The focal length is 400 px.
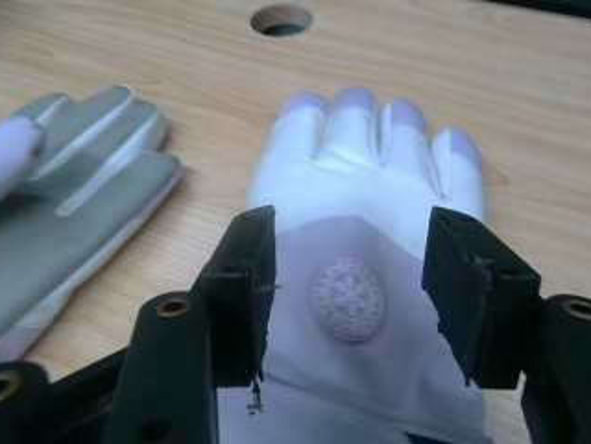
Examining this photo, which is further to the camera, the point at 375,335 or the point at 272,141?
the point at 272,141

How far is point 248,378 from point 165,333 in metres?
0.021

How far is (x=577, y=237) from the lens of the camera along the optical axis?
0.194 m

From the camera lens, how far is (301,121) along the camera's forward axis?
20.5 cm

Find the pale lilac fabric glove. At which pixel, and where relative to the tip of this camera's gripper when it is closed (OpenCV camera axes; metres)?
[364,306], offset (0.008, 0.019, 0.009)

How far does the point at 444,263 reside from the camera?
87mm

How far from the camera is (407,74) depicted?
273mm

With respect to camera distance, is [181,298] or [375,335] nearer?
[181,298]

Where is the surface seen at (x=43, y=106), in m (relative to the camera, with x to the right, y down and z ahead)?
(-0.147, -0.068, 0.240)

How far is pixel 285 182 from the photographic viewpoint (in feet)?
0.576

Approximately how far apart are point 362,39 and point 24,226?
0.820 feet

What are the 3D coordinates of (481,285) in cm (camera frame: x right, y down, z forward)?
(3.3, 1.1, 7.1)

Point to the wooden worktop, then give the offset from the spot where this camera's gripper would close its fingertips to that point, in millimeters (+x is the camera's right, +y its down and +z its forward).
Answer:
(519, 111), offset (129, -76, 136)

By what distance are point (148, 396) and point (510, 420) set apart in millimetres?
152

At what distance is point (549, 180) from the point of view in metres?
0.216

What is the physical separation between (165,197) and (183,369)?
166 mm

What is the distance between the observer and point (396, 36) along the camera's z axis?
30.1 cm

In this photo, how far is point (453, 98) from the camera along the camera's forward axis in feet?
0.843

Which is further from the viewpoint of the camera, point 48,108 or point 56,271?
point 48,108
